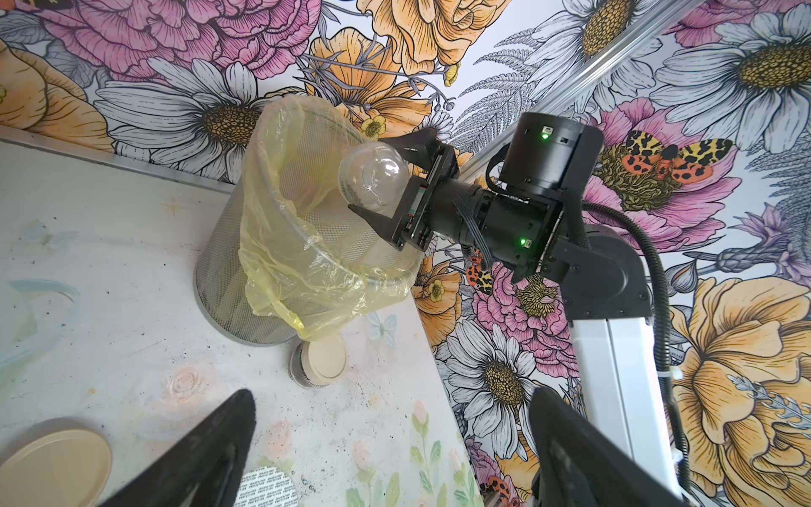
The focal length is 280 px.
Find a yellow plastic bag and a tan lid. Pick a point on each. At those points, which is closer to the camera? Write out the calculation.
Yellow plastic bag: pixel (325, 273), depth ~ 26.5 cm
Tan lid: pixel (322, 352), depth ~ 45.0 cm
Depths: 26.5 < 45.0
Closer: yellow plastic bag
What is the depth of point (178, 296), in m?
0.413
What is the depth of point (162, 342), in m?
0.374
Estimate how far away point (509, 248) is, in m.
0.281
